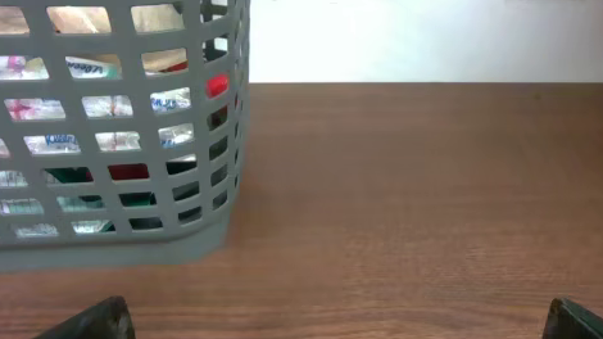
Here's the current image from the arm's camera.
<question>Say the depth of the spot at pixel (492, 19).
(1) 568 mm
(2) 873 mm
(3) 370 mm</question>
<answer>(1)</answer>
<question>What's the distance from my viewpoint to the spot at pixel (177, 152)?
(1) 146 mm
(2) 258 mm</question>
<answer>(2)</answer>
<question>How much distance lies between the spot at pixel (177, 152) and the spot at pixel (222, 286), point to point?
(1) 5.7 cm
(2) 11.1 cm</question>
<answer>(2)</answer>
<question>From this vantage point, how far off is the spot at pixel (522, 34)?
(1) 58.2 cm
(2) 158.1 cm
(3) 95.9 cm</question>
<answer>(1)</answer>
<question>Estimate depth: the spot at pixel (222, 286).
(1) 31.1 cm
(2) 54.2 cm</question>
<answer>(1)</answer>
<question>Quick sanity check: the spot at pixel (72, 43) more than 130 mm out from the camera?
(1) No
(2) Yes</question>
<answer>(2)</answer>
